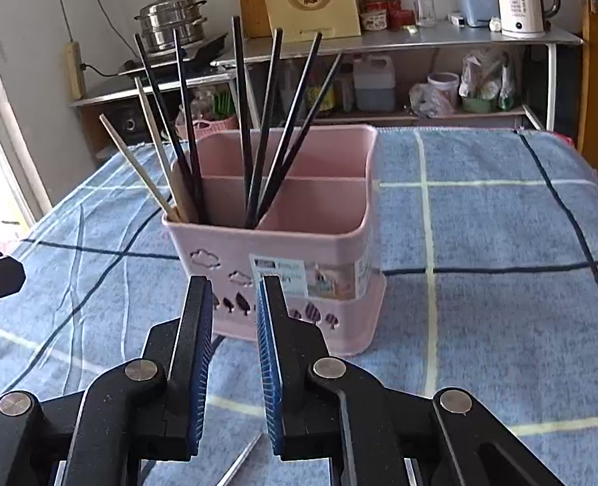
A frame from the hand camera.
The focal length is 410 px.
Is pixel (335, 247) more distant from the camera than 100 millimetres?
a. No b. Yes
b.
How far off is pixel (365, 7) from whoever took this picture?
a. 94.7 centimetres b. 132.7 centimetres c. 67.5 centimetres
b.
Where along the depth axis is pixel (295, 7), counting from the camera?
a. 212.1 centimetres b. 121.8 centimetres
b.
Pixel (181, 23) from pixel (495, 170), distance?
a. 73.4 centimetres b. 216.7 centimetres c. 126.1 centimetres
c.
